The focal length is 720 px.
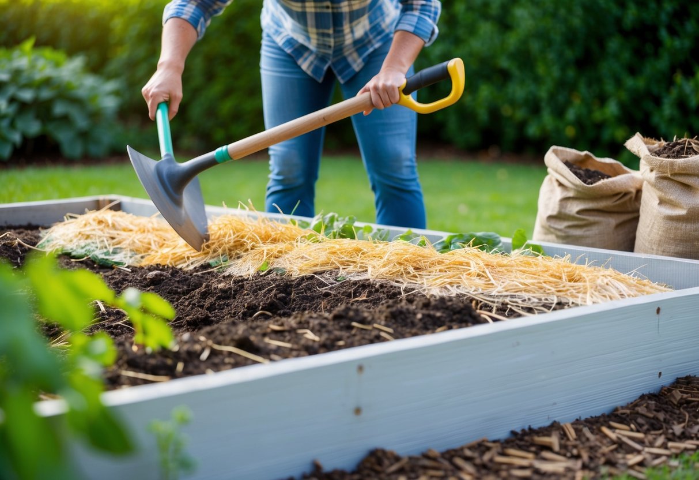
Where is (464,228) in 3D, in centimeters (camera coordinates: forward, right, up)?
(455, 73, 7)

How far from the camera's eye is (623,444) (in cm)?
160

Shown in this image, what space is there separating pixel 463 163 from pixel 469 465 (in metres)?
7.23

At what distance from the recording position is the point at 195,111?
30.0 feet

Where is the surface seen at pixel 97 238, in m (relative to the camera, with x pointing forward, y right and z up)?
(3.16, -1.11, 0.01)

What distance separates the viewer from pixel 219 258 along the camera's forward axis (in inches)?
108

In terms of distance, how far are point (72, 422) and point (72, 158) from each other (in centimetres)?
782

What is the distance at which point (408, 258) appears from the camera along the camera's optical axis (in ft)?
7.50

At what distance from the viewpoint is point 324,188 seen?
664 cm

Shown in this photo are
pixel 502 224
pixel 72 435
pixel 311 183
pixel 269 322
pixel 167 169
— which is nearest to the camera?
pixel 72 435

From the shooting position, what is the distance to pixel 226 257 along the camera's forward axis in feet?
9.03

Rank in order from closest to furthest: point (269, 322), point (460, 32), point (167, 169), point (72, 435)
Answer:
point (72, 435), point (269, 322), point (167, 169), point (460, 32)

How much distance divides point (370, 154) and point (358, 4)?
0.62m

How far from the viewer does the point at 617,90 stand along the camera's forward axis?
640 centimetres

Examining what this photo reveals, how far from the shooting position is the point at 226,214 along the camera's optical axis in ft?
10.8

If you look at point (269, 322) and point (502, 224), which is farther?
point (502, 224)

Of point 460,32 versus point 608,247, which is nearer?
point 608,247

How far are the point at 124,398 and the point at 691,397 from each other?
4.55 feet

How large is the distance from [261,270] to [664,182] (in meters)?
1.41

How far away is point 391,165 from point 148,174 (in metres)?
1.01

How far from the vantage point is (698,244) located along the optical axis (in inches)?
96.0

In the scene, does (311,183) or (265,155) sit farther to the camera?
(265,155)

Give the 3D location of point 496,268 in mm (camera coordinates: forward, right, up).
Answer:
(2176, 445, -86)
